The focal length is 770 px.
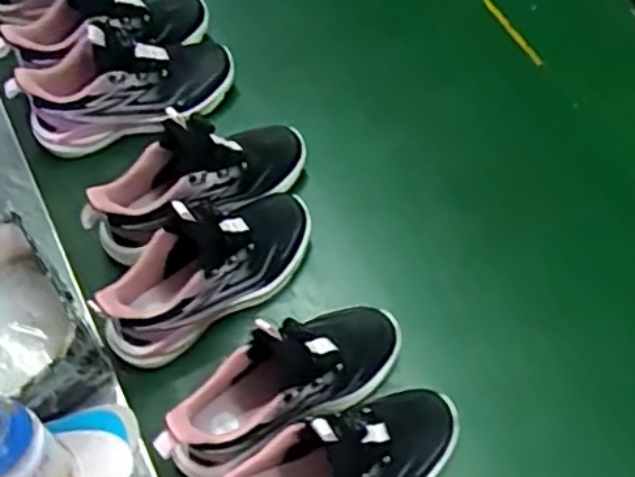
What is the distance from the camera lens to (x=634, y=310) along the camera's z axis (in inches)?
32.34

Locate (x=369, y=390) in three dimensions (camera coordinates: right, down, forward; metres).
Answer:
(0.051, 0.150, 0.753)

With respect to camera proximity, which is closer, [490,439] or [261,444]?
[261,444]

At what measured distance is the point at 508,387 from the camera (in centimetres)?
83.9

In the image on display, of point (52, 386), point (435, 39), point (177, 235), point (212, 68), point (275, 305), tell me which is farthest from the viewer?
point (435, 39)

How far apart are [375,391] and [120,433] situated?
0.813 feet

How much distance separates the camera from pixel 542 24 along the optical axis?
1.019 metres

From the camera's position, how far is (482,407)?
2.759 feet

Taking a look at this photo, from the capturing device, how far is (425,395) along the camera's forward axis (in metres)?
0.719

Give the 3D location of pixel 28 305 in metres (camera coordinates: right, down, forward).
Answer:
(-0.261, 0.060, 0.685)

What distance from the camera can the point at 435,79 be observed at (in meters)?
1.090

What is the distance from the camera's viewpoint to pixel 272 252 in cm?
79.2

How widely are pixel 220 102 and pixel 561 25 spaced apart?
0.462 m

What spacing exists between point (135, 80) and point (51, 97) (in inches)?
3.59

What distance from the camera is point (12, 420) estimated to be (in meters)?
0.539

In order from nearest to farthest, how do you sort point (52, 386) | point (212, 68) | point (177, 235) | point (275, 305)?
point (52, 386) < point (177, 235) < point (275, 305) < point (212, 68)

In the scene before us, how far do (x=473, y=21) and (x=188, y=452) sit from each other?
725mm

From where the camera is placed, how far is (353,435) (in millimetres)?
610

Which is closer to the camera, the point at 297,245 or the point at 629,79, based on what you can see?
the point at 297,245

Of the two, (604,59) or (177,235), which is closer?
(177,235)

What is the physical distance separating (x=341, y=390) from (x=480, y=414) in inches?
7.76

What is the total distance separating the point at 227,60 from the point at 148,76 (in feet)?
0.338

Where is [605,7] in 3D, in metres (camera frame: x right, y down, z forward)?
(0.381, -0.306, 1.029)
